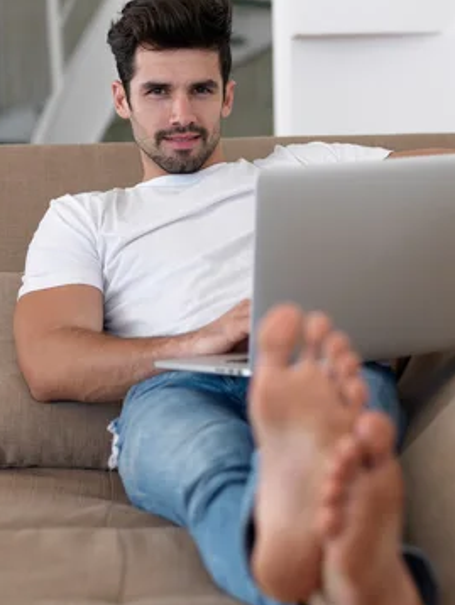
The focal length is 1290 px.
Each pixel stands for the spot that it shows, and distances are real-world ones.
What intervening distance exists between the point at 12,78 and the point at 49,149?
4.59 m

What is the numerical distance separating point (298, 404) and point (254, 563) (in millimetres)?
166

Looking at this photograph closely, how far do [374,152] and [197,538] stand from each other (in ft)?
3.12

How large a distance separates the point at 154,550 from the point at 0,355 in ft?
1.77

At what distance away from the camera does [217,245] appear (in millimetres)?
1894

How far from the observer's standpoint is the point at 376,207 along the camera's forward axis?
141 cm

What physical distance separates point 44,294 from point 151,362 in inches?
8.9

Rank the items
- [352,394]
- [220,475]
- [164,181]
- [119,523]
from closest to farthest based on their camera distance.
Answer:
[352,394]
[220,475]
[119,523]
[164,181]

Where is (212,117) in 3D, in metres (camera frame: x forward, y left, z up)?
(2.02, 0.02, 0.29)

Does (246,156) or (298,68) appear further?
(298,68)

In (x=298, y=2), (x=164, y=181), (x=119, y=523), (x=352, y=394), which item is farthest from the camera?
(x=298, y=2)

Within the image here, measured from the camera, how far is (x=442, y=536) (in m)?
1.32

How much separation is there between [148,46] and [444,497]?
94 centimetres

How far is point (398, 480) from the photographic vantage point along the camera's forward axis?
1020 millimetres

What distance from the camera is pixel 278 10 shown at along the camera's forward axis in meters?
3.31

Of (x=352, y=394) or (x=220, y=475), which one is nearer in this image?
(x=352, y=394)

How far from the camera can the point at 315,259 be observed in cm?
140

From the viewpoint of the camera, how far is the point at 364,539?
1.00 m

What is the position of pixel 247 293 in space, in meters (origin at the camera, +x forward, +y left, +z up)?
(1.84, -0.03, 0.01)

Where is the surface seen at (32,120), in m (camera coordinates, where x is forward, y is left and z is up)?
(6.28, 0.95, 0.89)

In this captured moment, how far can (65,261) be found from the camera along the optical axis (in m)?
1.87

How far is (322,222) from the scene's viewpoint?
1.39m
